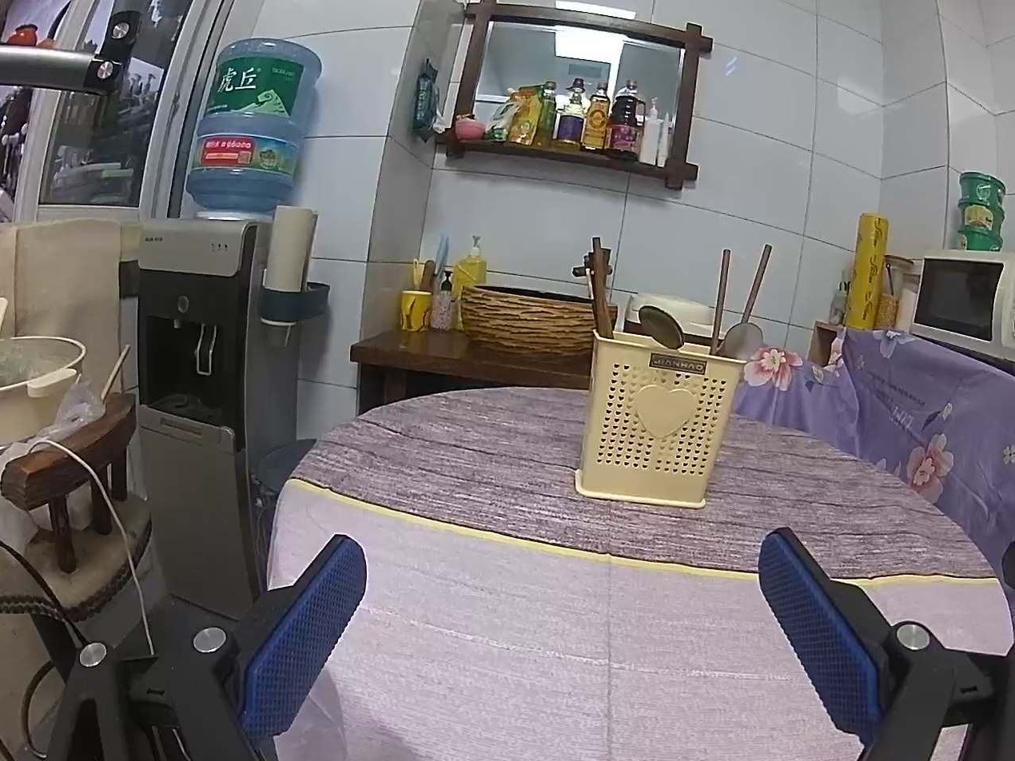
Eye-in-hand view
<question>If this photo were printed on thin paper and viewed from the printed side, on which side would the cream utensil holder at (661, 405) be: right or left?
[a] right
[b] left</question>
<answer>a</answer>
<question>Which half of the frame is the worse place to drop a tool that must not touch the cream utensil holder at (661, 405), right or left?
[a] left
[b] right</question>
<answer>b</answer>
<question>Does hugging the right side of the frame give less or more clearance from the metal spoon at (661, 326) than hugging the left side?
[a] less
[b] more</question>
<answer>a</answer>
